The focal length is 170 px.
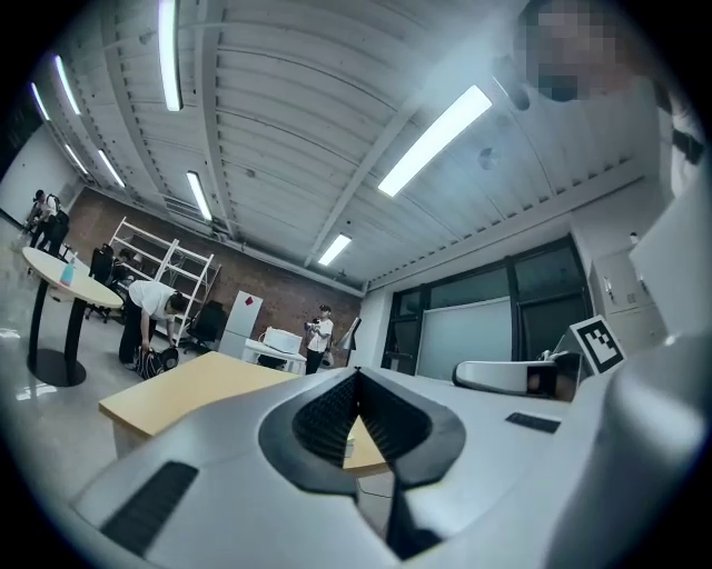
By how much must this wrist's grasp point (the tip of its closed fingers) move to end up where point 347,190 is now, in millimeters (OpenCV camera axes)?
(-88, -1165, 1696)

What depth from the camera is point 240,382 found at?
646mm

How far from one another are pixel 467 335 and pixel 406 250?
5.649 ft

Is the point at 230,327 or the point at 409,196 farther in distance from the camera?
the point at 230,327

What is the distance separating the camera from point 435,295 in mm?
3088

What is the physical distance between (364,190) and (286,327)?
3.366m

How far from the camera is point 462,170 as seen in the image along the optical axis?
1.337 m

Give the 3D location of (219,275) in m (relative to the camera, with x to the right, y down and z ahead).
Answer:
(-3.157, -0.247, 3.321)

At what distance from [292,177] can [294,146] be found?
465 millimetres

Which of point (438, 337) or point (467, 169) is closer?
point (467, 169)

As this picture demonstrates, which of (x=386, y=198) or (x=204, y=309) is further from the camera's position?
(x=204, y=309)

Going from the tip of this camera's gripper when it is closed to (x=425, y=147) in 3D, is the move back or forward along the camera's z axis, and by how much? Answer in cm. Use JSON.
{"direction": "forward", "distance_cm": 90.3}

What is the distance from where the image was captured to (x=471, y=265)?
2360 mm

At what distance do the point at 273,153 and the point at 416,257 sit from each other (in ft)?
9.091

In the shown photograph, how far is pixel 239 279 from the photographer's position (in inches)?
138.87

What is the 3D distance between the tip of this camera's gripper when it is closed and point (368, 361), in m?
3.724

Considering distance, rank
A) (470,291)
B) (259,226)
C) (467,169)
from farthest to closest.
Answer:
(259,226) → (470,291) → (467,169)

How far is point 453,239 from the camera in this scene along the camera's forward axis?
2.314 metres

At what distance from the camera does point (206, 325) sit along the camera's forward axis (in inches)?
104.82

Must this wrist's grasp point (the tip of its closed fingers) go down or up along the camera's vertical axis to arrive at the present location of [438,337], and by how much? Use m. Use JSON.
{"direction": "down", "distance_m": 0.820}

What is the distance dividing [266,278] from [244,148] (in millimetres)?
2880

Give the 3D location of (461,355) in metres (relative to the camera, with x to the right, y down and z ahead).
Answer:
(1.568, 1.026, 2.128)

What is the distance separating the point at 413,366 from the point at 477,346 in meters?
1.183

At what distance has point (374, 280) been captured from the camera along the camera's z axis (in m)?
4.425

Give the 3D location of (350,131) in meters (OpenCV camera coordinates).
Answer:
(-0.033, -1.476, 1.273)

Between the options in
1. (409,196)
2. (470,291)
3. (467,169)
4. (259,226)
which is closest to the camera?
(467,169)

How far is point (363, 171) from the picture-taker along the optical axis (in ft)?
5.012
